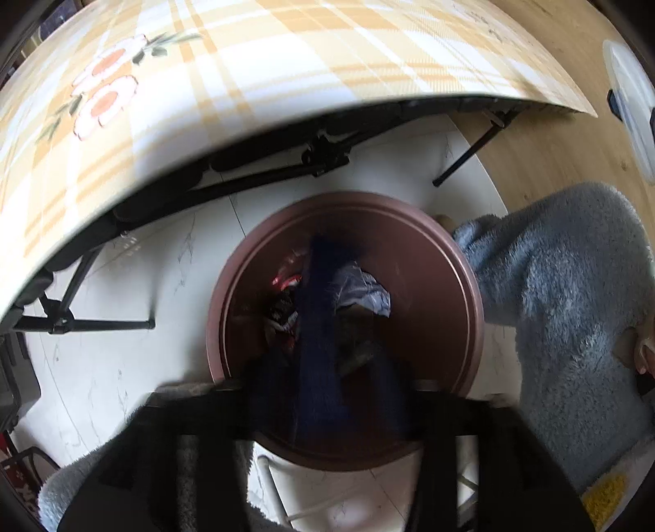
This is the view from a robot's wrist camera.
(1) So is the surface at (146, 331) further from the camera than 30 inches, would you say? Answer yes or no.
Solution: no
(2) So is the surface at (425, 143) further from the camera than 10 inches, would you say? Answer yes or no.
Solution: yes
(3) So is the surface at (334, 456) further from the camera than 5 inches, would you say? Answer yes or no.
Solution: yes
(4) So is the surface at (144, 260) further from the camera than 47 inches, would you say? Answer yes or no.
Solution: no
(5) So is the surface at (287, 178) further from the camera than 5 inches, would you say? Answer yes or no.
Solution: yes
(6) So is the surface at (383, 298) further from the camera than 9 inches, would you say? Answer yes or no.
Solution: yes
